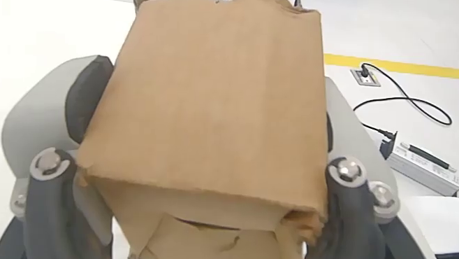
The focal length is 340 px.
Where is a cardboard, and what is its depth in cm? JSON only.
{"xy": [204, 147], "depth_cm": 8.9}
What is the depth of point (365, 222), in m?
0.074
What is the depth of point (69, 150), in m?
0.094
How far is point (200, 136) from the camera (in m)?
0.091
